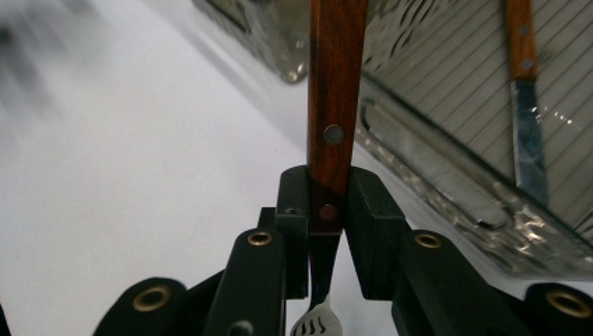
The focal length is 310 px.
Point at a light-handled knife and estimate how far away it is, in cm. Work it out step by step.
Pixel: (527, 144)
Opposite edges: (512, 104), (535, 101)
Size in the image = √((535 − 512)² + (104 − 101)²) = 23 px
Real size ≈ 1.3 cm
Depth = focal length × real size / size in the image = 310 × 1.3 / 23 = 17.5 cm
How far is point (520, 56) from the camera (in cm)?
19.5
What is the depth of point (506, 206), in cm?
11.6
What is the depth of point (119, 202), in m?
0.23
